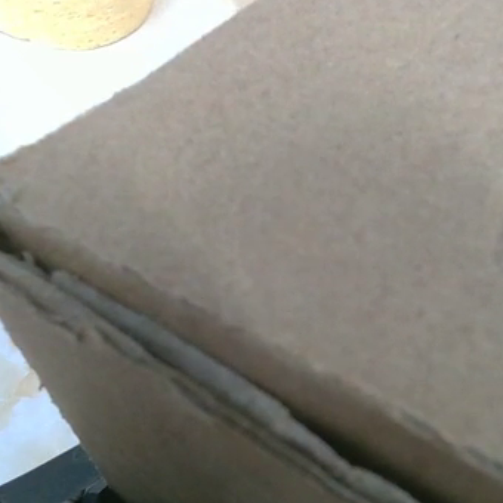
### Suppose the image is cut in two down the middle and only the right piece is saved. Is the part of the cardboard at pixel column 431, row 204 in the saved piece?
yes

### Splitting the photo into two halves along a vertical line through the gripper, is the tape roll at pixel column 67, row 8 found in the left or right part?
left

